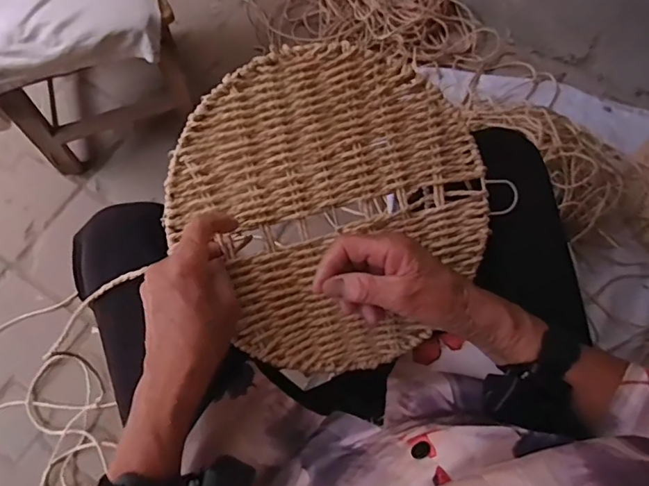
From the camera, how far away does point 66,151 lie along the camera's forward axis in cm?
99.3

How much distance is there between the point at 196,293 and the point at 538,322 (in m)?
0.259

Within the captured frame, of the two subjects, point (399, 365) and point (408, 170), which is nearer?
point (408, 170)

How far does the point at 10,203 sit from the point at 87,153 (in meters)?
0.180

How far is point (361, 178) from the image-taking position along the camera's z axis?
44.1cm

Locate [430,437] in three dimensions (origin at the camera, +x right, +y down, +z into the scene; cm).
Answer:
(6.8, 12.4, 31.6)

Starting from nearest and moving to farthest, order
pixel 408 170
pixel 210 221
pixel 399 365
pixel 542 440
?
pixel 542 440 < pixel 210 221 < pixel 408 170 < pixel 399 365

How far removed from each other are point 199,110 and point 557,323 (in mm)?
428

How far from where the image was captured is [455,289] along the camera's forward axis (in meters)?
0.374

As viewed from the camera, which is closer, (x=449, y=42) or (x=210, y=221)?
(x=210, y=221)

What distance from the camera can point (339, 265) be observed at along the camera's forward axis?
0.382 metres

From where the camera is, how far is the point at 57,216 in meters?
1.010

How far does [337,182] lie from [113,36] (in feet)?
1.842

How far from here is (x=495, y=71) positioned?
123.0 centimetres

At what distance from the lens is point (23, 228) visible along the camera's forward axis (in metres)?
1.005

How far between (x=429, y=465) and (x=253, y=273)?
21.2cm

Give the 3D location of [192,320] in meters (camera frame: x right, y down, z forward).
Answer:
(-0.092, 0.054, 0.347)

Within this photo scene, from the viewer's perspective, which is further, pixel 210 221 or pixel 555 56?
pixel 555 56

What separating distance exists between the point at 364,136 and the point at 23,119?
2.389 ft

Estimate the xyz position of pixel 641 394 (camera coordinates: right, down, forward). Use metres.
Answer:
(0.232, 0.111, 0.363)

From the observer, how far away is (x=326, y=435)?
38.5cm

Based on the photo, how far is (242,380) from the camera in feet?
1.375

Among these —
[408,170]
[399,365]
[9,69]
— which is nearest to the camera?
[408,170]
